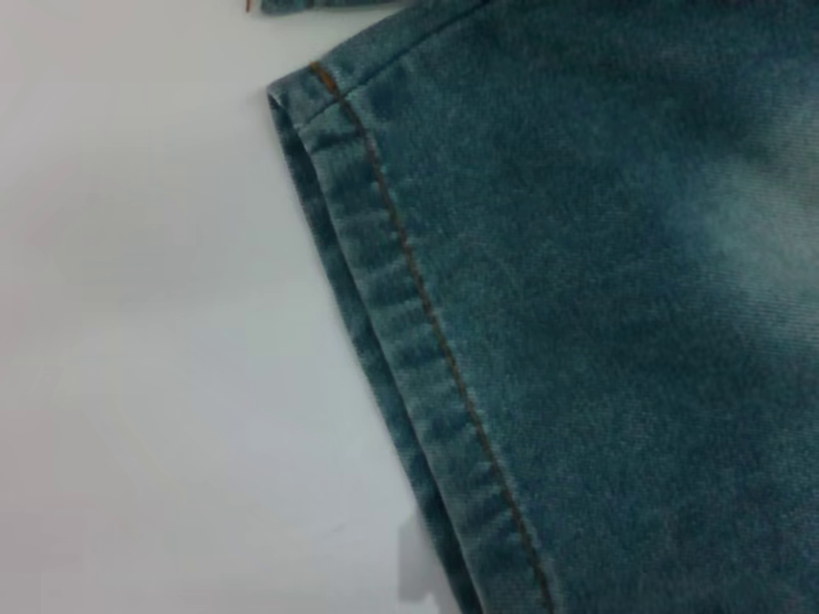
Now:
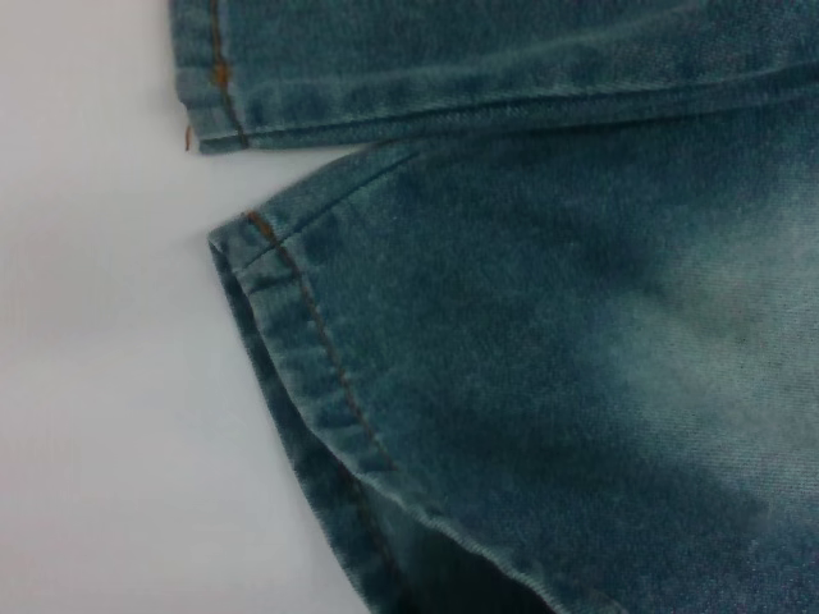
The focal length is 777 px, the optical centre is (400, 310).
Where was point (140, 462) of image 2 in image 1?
[193, 326]
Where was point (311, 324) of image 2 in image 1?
[375, 185]
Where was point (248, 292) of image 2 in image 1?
[311, 150]
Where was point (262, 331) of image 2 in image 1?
[326, 194]
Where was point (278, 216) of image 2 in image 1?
[342, 67]
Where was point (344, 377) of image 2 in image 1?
[407, 243]
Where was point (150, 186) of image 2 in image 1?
[207, 34]
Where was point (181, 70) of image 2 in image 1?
out of view
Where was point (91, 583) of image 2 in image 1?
[142, 448]
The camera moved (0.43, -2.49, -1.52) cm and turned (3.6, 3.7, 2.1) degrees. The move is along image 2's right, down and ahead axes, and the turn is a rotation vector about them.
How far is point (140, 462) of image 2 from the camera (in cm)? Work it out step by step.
Same point in image 1: (193, 326)
Lens distortion: small
Without the rotation = (193, 326) rotated by (-3.6, -3.7, -2.1) degrees = (139, 384)
Parallax in y = 384 - 462 = -78 px
Pixels from centre = 384 - 310 = 74 px
Depth = (focal length * move down - pixels from centre * move ahead) / parallax = (777 * (-2.49) - 74 * (-1.52)) / (-78) = (-1934.73 - (-112.48)) / (-78) = -1822.25 / (-78) = 23.4 cm
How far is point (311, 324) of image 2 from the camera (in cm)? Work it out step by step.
Same point in image 1: (375, 185)
Lens distortion: small
Without the rotation = (375, 185) rotated by (-3.6, -3.7, -2.1) degrees = (321, 236)
Parallax in y = 236 - 324 = -88 px
Pixels from centre = 236 - 310 = -74 px
Depth = (focal length * move down - pixels from centre * move ahead) / parallax = (777 * (-2.49) - (-74) * (-1.52)) / (-88) = (-1934.73 - 112.48) / (-88) = -2047.21 / (-88) = 23.3 cm
